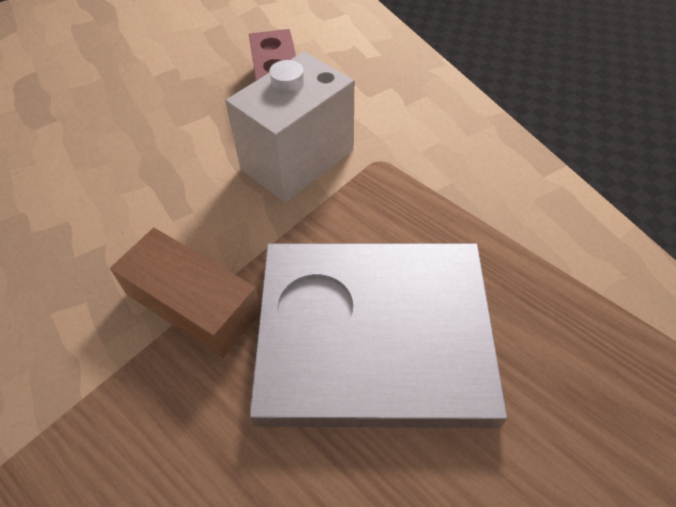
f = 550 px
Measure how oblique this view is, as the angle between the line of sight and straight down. 36°
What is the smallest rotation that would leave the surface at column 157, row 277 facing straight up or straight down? 0°
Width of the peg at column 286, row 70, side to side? 3cm
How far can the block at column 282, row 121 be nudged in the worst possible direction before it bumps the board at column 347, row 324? 6cm
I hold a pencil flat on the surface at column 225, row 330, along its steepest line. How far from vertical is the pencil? 0°
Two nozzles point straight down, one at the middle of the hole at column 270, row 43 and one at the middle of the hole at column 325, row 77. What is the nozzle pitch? 12cm
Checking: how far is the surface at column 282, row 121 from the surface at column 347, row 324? 16cm
